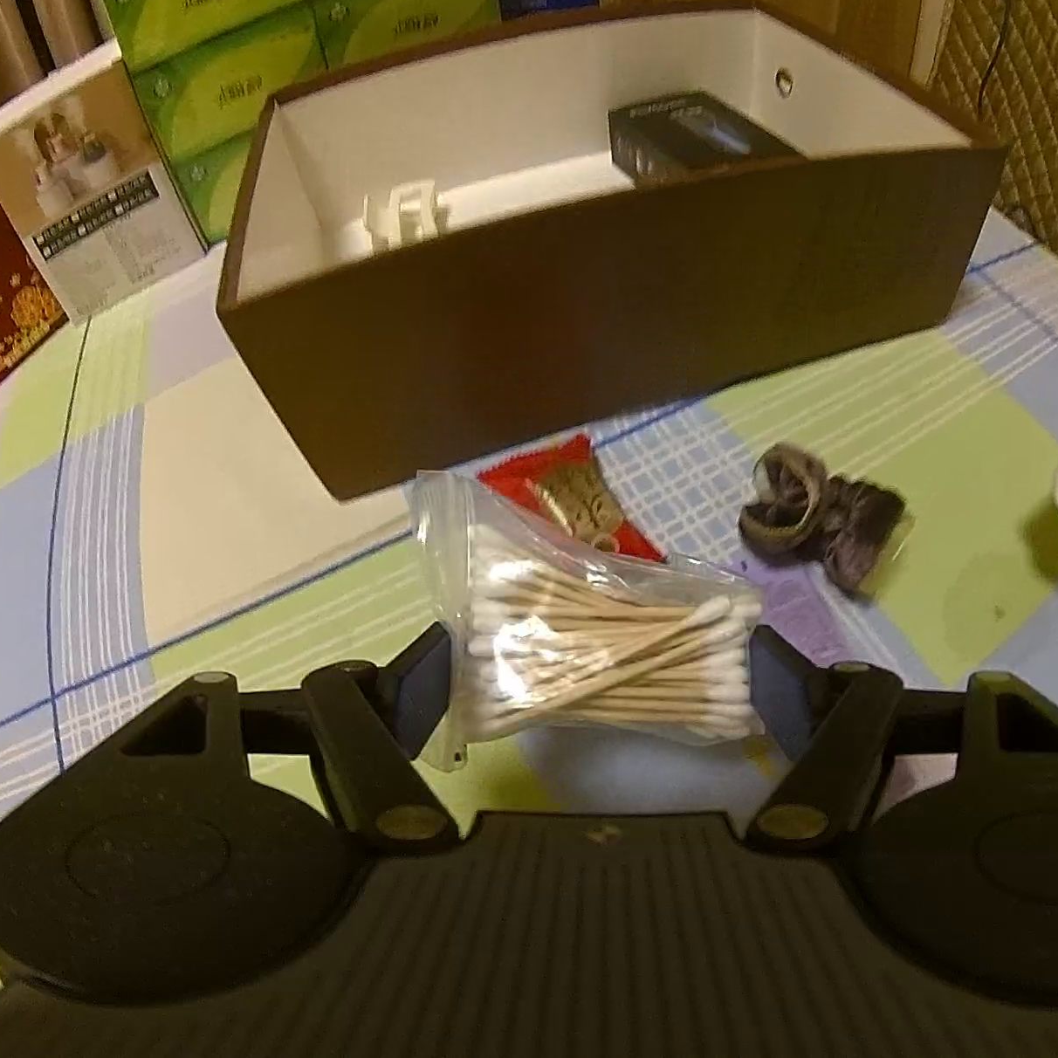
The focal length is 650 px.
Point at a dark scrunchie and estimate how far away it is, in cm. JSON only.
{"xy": [817, 518], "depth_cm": 22.5}
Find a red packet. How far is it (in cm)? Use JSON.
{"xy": [580, 498], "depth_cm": 25.8}
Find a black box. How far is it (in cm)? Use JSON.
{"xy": [694, 137], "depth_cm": 37.4}
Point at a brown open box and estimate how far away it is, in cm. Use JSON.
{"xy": [616, 333], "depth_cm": 26.3}
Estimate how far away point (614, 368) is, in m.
0.28
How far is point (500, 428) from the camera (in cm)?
28.6
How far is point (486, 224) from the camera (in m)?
0.20
